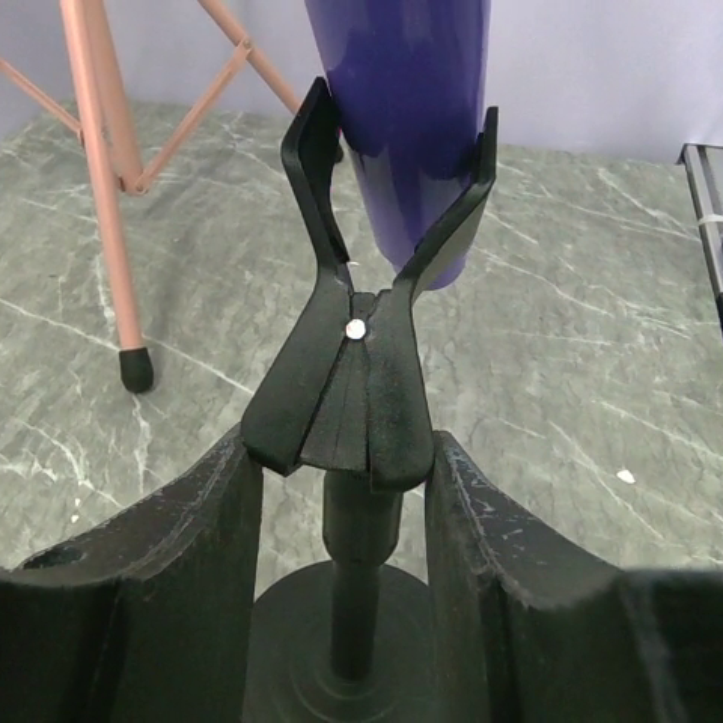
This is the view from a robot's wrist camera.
**The purple microphone — how far ahead of the fingertips along the approach axis?**
4.4 centimeters

**how far is the purple microphone off the gripper centerline, left or right?**
1.1 centimeters right

**Find the depth of the black clip.**
12.7 centimeters

